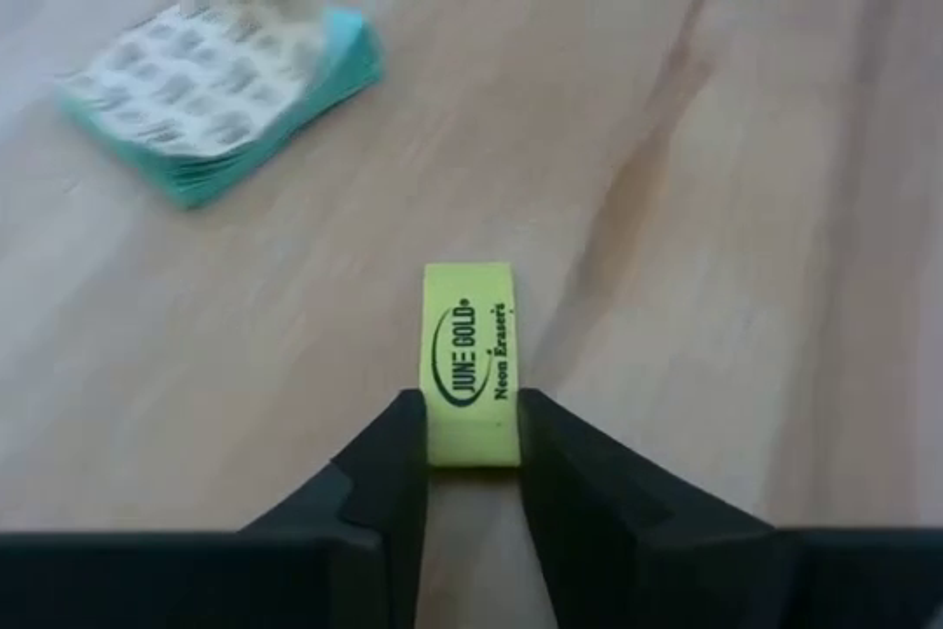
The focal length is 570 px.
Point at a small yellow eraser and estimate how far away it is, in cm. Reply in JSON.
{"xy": [470, 348], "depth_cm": 11.6}
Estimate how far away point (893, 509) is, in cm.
9.8
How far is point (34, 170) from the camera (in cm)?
17.3
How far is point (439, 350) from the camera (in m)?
0.116
